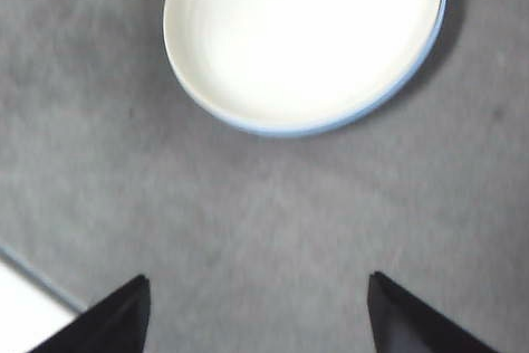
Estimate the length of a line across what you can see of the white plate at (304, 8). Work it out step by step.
Real size ≈ 20.6 cm
Edge pixels: (163, 20), (442, 20)
Apparent size = 442 - 163 = 279 px
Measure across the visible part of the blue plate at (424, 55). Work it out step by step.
Real size ≈ 20.6 cm
Edge pixels: (163, 20), (442, 20)
Apparent size = 442 - 163 = 279 px
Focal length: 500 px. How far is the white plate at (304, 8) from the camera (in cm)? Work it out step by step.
Distance from the camera = focal length · real size / apparent size = 500 · 20.6 / 279 = 36.9 cm
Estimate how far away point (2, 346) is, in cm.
39.7
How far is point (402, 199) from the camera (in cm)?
32.3
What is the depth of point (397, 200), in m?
0.32
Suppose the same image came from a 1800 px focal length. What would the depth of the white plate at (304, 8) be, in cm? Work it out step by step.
Distance from the camera = focal length · real size / apparent size = 1800 · 20.6 / 279 = 132.9 cm
